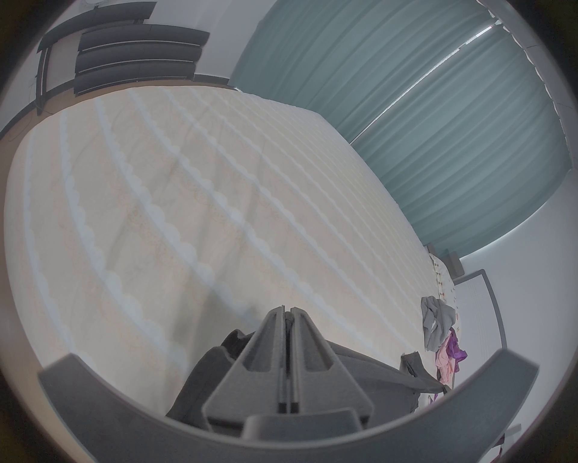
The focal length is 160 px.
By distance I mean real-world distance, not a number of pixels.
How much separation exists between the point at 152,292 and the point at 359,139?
1586 millimetres

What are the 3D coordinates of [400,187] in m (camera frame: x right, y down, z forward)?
(1.032, -0.412, 1.226)

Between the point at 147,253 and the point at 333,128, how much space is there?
4.010ft

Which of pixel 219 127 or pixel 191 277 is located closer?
pixel 191 277

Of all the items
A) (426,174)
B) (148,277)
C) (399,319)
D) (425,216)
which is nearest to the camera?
(148,277)

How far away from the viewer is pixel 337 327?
0.212 meters

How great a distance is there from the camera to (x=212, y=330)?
0.126 m

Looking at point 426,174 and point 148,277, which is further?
point 426,174

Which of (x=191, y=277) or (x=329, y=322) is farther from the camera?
(x=329, y=322)

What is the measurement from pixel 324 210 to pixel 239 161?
0.646 ft

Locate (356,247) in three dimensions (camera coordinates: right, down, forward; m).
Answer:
(0.159, 0.035, 0.347)

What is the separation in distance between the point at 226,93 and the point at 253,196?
0.425 m

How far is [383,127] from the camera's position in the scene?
1046 millimetres

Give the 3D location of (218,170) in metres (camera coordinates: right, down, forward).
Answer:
(-0.108, -0.094, 0.217)

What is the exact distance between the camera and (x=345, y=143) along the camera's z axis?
920 millimetres

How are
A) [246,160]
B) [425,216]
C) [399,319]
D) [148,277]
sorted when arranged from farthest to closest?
[425,216] → [399,319] → [246,160] → [148,277]

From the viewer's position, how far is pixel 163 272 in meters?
0.123

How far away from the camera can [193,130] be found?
223 mm

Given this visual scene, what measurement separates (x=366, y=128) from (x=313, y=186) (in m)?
1.259

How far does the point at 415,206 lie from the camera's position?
48.46 inches

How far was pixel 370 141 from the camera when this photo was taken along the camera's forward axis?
115.6cm

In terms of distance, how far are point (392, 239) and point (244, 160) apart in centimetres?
58.7

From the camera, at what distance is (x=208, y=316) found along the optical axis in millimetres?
131
